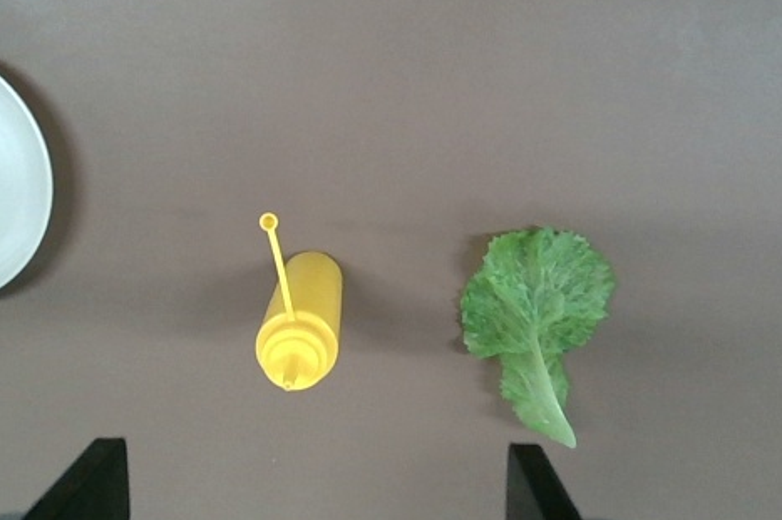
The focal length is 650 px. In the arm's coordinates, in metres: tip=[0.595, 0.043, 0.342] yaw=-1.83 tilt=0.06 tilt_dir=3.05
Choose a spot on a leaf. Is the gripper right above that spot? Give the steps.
Leaf: at (536, 310)
Going straight down, the gripper lands at: (343, 220)
Offset right in the image ≈ 0.148 m
Offset up in the image ≈ -0.069 m
Image right, in the arm's axes = (cos(yaw), sin(yaw)) = (cos(-1.83), sin(-1.83)) = (-0.256, -0.967)
Image up, in the arm's axes = (-sin(yaw), cos(yaw)) = (0.967, -0.256)
Move = offset right × image right + offset up × image up = 0.148 × (-0.256, -0.967) + (-0.069) × (0.967, -0.256) = (-0.105, -0.125) m
New position = tip + move = (0.595, 0.043) + (-0.105, -0.125) = (0.490, -0.082) m
Distance to move = √((-0.105)² + (-0.125)²) = 0.163 m
Lined up (within 0.02 m)? 0.163 ≥ 0.02, so no
